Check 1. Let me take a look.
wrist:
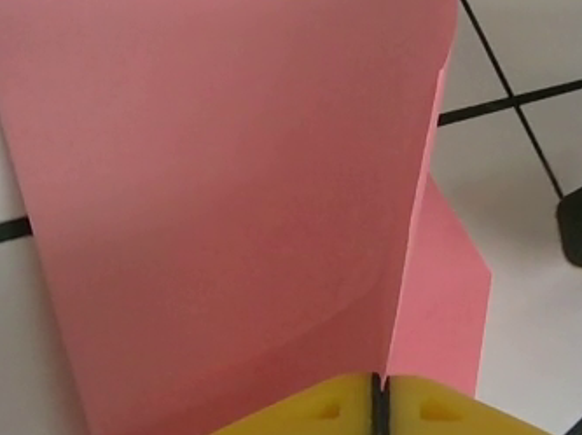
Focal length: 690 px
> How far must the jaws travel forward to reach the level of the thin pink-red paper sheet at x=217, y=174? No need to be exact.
Close to 3 inches.
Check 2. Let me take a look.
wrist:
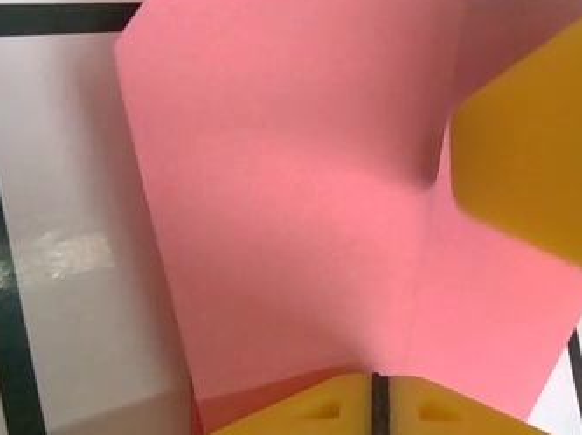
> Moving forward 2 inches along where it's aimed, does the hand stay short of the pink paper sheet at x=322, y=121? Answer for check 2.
No
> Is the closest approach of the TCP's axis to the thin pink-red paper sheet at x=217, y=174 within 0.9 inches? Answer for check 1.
No
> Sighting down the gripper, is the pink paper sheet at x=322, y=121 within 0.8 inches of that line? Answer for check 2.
No
